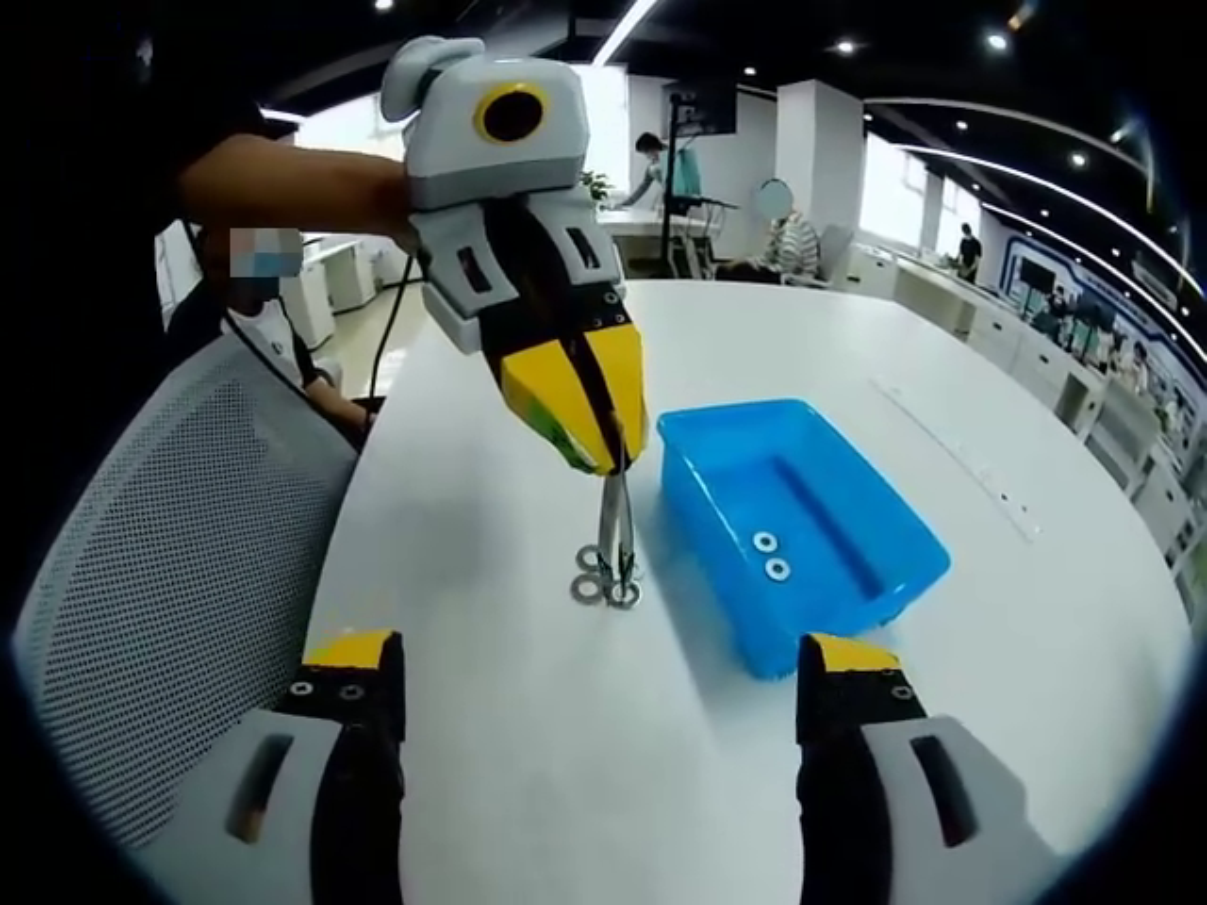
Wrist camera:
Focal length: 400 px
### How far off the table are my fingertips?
2.3 in

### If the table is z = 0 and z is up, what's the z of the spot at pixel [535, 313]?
5.7 in

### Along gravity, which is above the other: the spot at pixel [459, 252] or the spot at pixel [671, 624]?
the spot at pixel [459, 252]

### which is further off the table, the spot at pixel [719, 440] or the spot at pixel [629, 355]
the spot at pixel [629, 355]

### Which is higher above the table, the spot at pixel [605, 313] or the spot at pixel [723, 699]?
the spot at pixel [605, 313]

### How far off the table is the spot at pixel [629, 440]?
4.3 in

